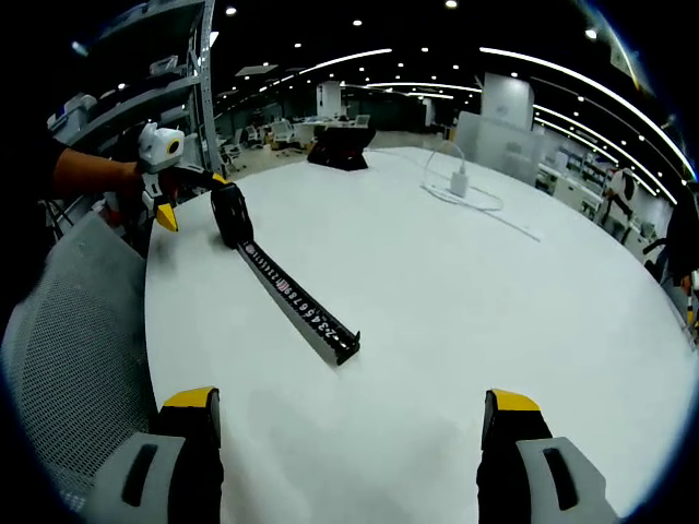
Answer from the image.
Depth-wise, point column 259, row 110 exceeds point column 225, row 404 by 156 in.
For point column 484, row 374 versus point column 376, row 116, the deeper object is point column 376, row 116.
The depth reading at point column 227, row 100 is 143 in.
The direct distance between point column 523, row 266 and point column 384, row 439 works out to 12 in.
